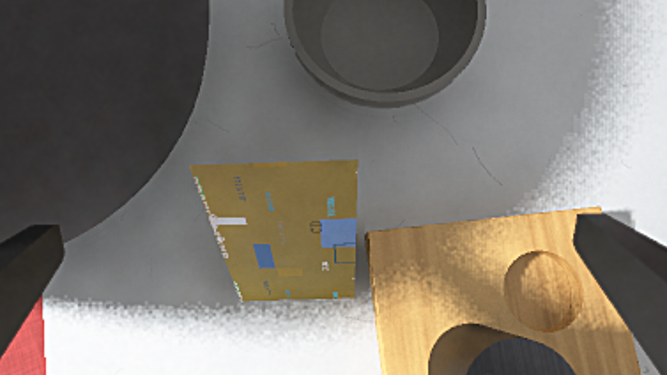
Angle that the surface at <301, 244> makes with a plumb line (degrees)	25
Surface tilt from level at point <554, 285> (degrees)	0
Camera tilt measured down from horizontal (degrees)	80
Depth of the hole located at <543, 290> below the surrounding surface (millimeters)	10
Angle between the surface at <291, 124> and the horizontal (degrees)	0
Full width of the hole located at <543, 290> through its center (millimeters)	29
